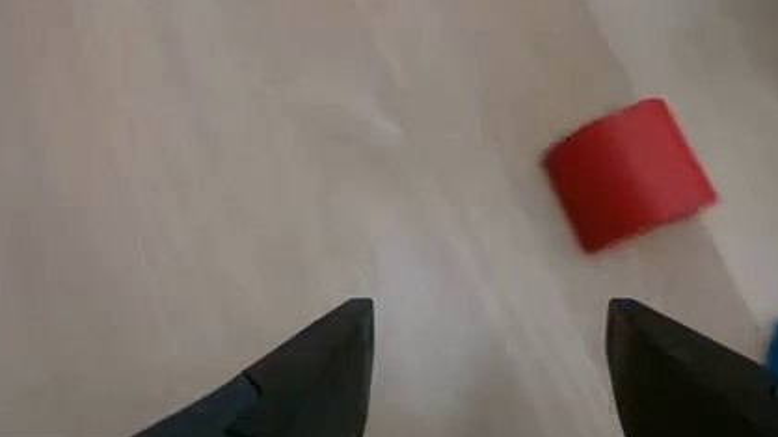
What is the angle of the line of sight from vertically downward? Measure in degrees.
20
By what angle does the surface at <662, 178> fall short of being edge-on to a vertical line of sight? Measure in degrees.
86
